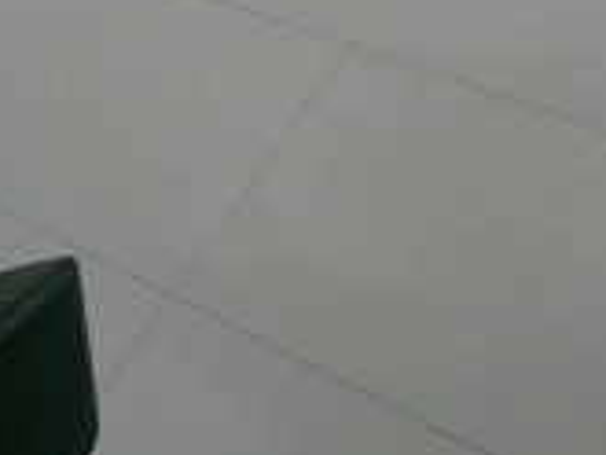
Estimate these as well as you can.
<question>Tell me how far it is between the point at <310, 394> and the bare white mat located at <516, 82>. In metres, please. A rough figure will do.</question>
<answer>About 0.11 metres.</answer>
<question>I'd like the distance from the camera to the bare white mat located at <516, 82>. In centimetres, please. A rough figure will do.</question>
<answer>Close to 23 centimetres.</answer>
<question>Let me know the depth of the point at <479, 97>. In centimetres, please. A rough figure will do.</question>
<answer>It's about 23 centimetres away.</answer>
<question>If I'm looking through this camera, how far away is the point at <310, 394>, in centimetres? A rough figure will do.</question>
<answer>19 centimetres or so.</answer>
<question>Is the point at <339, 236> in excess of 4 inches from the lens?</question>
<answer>yes</answer>
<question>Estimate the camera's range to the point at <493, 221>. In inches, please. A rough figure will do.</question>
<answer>It's roughly 8 inches from the lens.</answer>
